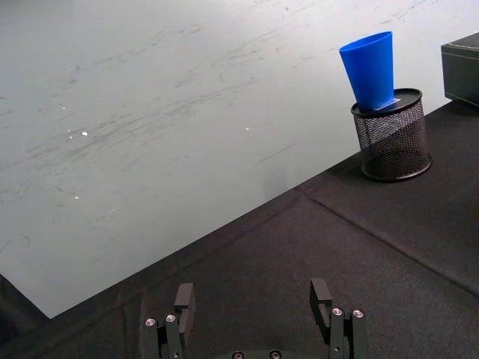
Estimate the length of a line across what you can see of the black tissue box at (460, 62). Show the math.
Real size ≈ 9.8 cm
Opposite edges: (460, 40), (460, 101)
Apparent size = 101 - 40 = 61 px
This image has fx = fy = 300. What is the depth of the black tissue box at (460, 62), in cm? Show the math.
Distance = focal length * real size / apparent size = 300 * 9.8 / 61 = 48.2 cm
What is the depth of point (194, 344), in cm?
28.0
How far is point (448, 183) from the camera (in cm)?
34.2
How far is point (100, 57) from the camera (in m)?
0.564
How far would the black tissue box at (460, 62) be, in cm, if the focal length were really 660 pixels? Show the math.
Distance = focal length * real size / apparent size = 660 * 9.8 / 61 = 106.0 cm
